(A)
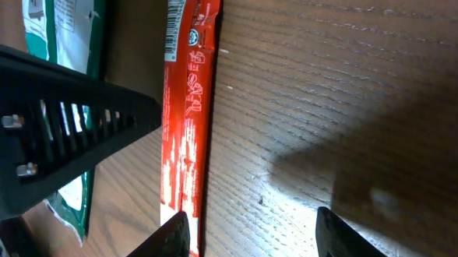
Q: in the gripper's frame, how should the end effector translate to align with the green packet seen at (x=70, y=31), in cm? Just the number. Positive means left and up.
(12.5, 6.7)
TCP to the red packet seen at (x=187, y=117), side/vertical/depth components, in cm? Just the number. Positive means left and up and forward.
(3.1, 2.7, 5.1)
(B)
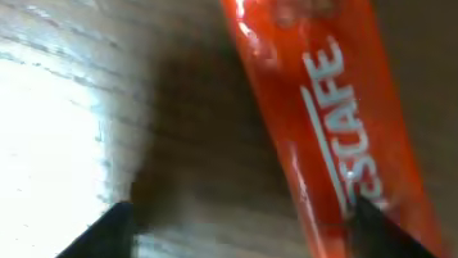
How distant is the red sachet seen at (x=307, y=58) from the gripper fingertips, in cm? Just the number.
4.4
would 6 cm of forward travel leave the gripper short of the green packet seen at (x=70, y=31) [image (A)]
Yes.
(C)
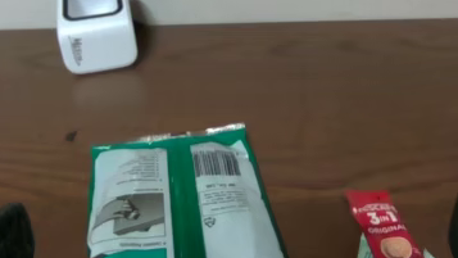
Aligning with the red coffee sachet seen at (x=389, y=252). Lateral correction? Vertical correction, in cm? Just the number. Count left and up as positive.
(-9.0, -11.8)
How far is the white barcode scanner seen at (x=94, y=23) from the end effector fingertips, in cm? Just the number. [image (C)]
43.5
